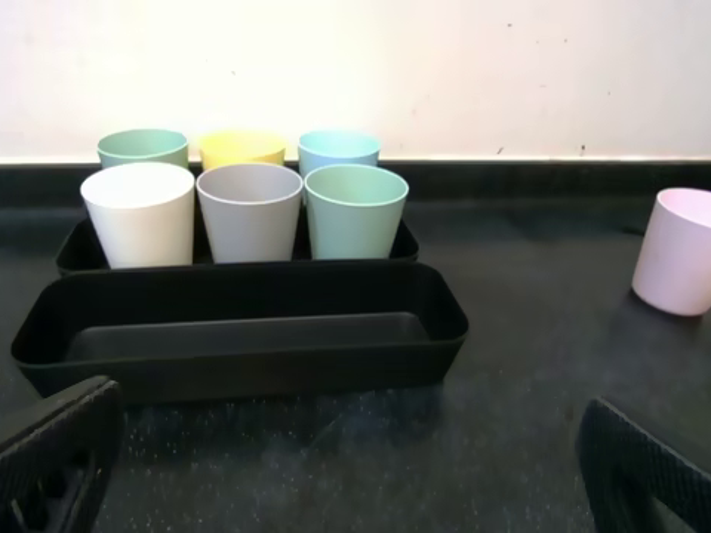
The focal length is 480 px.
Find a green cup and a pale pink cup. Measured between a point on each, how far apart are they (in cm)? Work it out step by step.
Green cup: pixel (368, 227), depth ≈ 35.2 cm
Pale pink cup: pixel (710, 230), depth ≈ 35.0 cm
Offset in the image plane ≈ 25.2 cm
Depth offset = 35.2 - 35.0 = 0.2 cm
Distance = √(offset in the image plane² + depth offset²) = √(25.2² + 0.2²) = 25.2 cm
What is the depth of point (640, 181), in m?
0.583
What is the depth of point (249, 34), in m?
0.445
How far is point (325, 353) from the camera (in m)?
0.280
